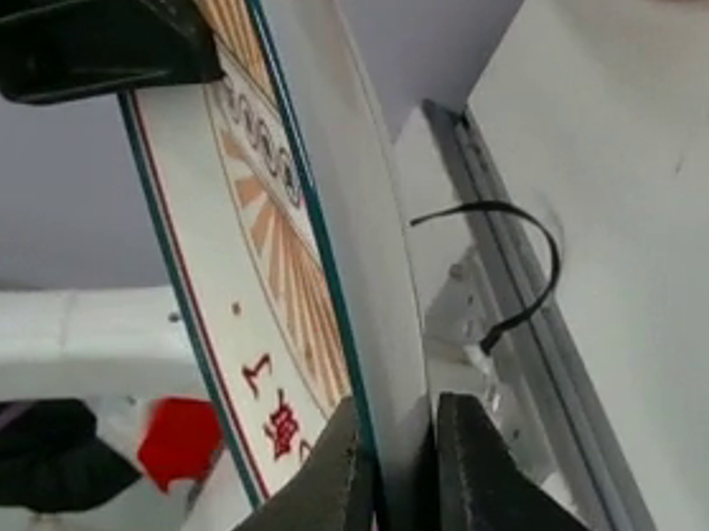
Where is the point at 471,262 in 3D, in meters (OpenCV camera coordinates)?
(0.080, -0.002, 0.677)

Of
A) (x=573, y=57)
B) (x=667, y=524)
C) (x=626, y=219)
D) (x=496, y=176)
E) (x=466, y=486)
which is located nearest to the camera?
(x=466, y=486)

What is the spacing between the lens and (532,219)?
638mm

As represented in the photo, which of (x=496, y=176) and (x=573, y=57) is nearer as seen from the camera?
(x=573, y=57)

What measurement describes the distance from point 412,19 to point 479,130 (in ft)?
0.360

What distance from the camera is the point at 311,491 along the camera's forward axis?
0.332 ft

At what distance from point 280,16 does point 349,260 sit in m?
0.029

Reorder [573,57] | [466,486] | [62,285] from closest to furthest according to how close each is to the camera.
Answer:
1. [466,486]
2. [573,57]
3. [62,285]

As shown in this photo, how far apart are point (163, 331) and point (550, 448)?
222 millimetres

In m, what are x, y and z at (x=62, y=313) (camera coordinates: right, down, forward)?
(-0.162, 0.027, 0.566)

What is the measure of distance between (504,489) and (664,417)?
407 mm

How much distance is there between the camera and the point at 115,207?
2.840 ft

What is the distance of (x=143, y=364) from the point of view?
55.6 cm

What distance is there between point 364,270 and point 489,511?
33mm

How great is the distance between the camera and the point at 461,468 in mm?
106

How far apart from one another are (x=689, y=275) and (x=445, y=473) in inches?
16.17

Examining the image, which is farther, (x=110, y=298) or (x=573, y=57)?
(x=573, y=57)

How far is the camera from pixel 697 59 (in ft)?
1.720

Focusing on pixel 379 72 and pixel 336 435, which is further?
pixel 379 72

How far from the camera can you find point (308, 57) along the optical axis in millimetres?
115

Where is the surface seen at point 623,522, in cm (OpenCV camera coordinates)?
(13.3, 12.7, 48.8)

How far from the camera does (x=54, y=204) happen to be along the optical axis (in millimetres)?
858

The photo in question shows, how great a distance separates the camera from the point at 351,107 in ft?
0.388
